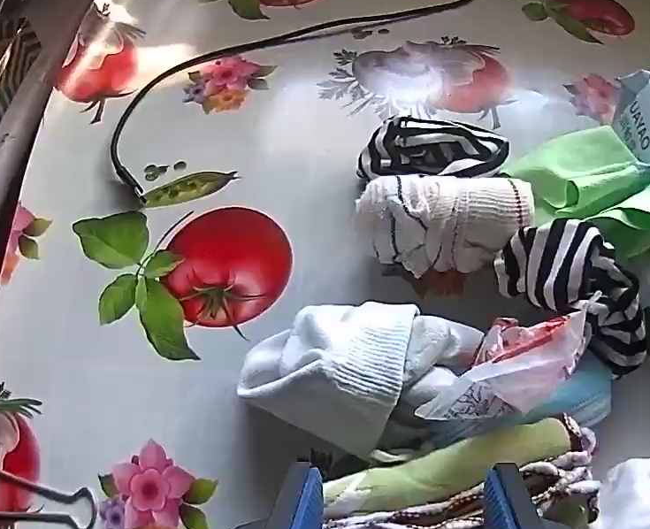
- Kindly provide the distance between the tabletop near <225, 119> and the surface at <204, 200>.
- ~60mm
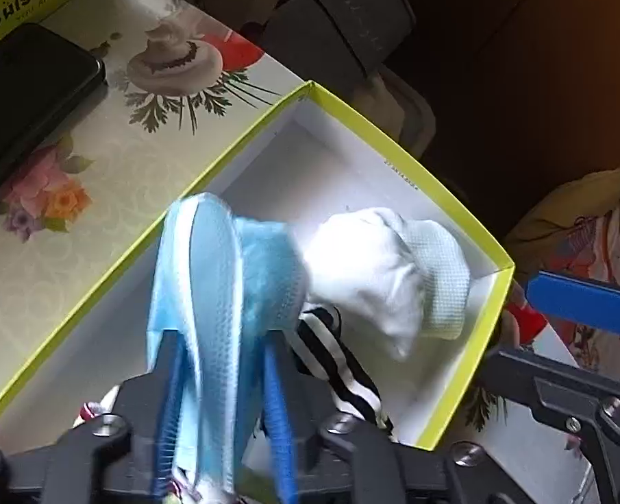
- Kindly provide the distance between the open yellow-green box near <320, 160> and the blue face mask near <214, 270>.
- ~127mm
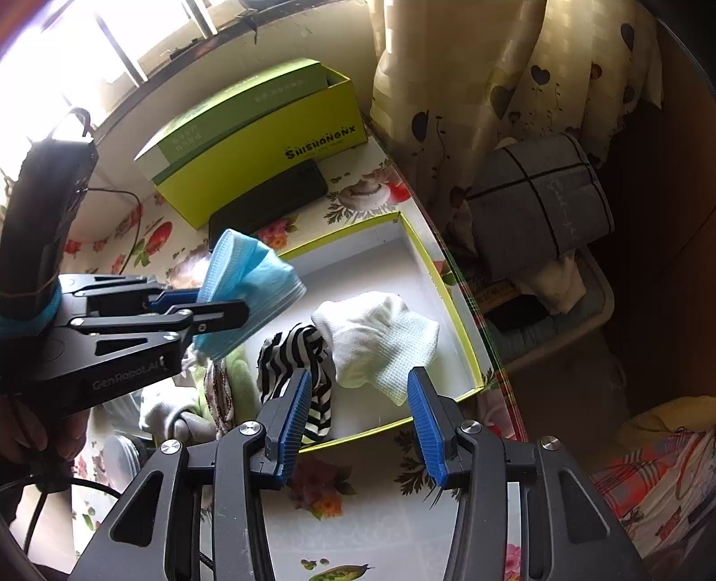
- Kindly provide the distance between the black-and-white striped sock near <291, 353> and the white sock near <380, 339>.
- ~64mm
